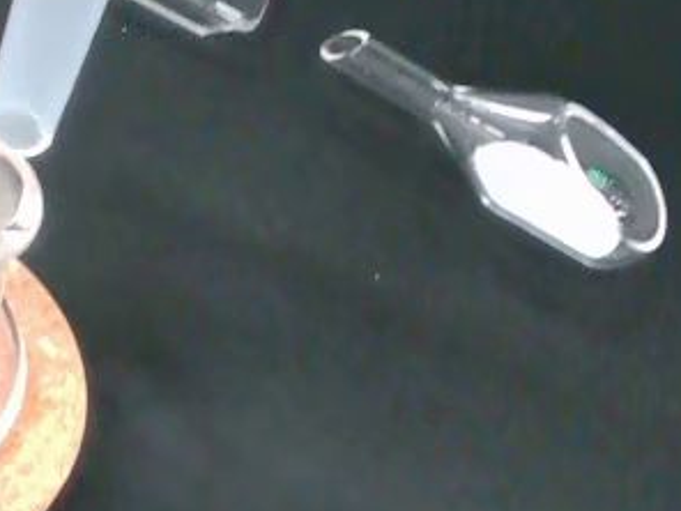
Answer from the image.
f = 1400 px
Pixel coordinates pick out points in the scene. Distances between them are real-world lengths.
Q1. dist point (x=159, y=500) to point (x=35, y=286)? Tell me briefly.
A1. Estimated: 2.2 inches.

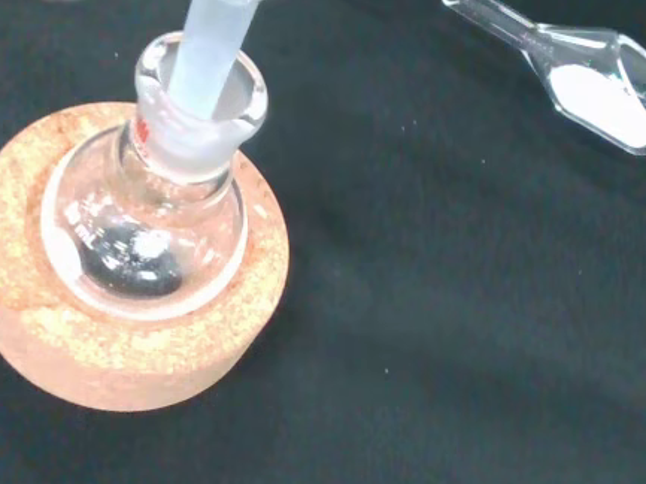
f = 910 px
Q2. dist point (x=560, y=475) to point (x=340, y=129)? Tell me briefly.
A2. Estimated: 5.3 inches.

